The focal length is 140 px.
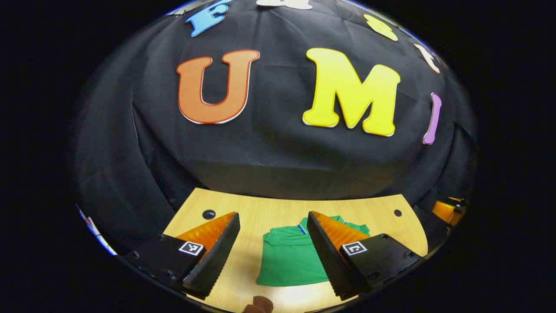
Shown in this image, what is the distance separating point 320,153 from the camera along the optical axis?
42.0 centimetres

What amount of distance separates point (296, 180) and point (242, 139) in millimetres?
242

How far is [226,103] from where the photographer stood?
0.368m

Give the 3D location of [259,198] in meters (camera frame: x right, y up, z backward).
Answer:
(-0.070, -0.176, -0.550)

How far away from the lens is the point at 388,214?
1.375ft

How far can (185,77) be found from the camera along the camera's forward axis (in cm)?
32.1

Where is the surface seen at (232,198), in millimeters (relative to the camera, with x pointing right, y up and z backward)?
(-185, -178, -539)

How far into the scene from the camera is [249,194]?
55.5cm

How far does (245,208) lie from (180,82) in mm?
588

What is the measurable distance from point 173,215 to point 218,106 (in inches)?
28.35

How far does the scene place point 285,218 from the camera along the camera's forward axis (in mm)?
454

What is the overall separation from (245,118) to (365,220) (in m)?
0.601

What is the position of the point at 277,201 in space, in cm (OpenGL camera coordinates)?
(0.3, -18.8, -53.6)

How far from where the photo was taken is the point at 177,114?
1.250 ft

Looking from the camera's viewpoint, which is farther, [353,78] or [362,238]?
[353,78]

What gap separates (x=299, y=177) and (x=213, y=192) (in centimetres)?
37.5

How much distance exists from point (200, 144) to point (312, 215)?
444 millimetres

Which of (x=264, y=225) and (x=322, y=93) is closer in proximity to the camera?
(x=322, y=93)

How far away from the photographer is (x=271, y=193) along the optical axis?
537 millimetres

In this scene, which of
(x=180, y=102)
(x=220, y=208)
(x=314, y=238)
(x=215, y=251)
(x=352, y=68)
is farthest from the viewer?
(x=220, y=208)

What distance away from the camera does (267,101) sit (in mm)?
364

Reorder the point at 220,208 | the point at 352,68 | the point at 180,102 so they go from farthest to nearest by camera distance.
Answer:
1. the point at 220,208
2. the point at 180,102
3. the point at 352,68

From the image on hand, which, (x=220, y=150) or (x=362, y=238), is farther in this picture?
(x=220, y=150)
